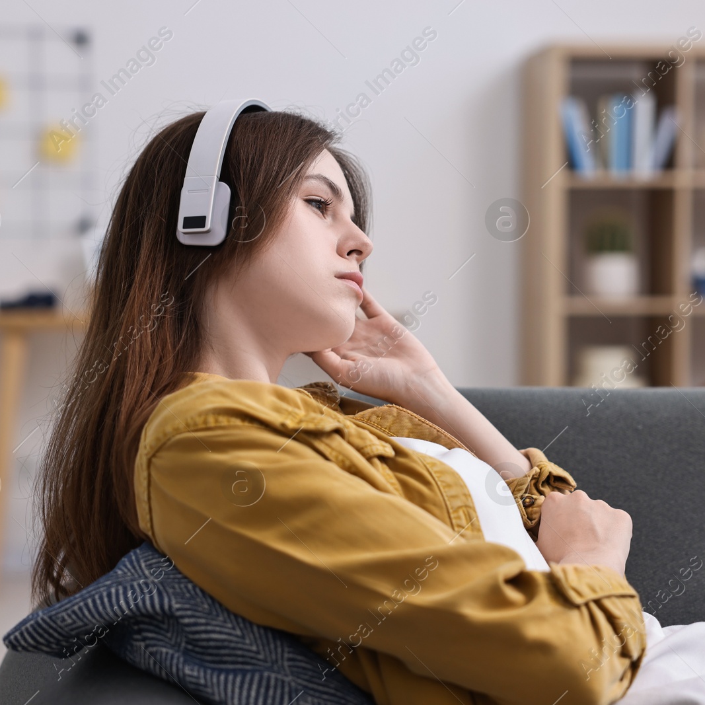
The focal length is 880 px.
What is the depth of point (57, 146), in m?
3.145
